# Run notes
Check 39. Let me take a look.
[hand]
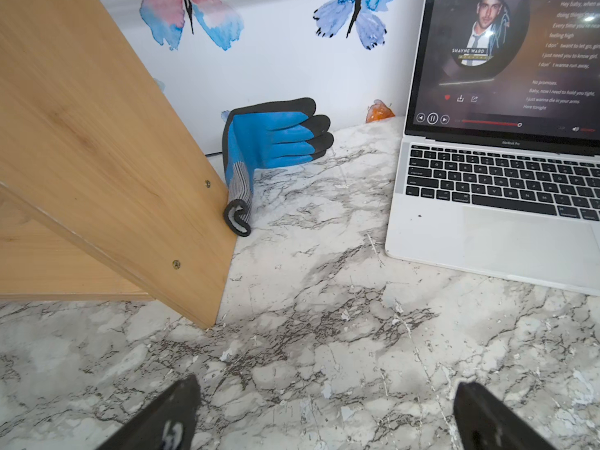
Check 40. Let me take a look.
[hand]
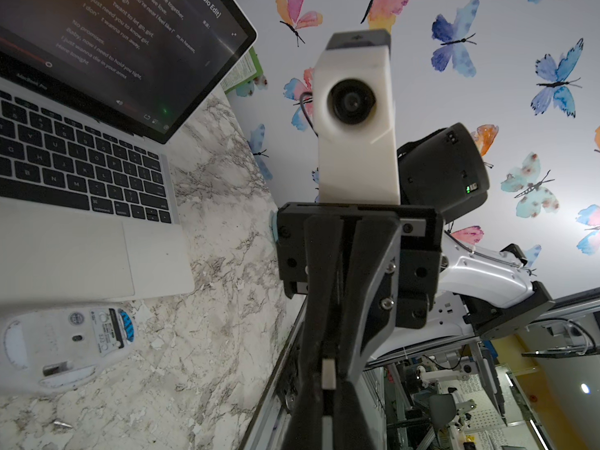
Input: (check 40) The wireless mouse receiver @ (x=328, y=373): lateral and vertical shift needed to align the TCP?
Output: right by 0.1cm, then up by 1.1cm
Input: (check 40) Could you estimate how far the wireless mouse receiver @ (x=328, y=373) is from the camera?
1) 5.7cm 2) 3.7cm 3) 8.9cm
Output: 3
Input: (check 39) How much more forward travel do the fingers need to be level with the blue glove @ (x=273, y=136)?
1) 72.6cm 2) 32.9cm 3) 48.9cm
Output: 2
